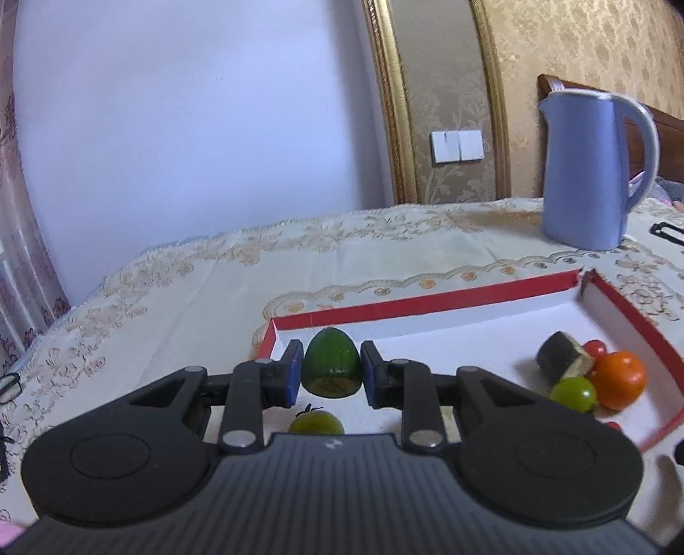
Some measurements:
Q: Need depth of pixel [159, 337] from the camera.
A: 0.333 meters
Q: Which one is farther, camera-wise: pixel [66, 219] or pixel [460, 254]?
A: pixel [66, 219]
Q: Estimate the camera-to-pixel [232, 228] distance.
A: 0.916 meters
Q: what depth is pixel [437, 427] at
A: 0.064 meters
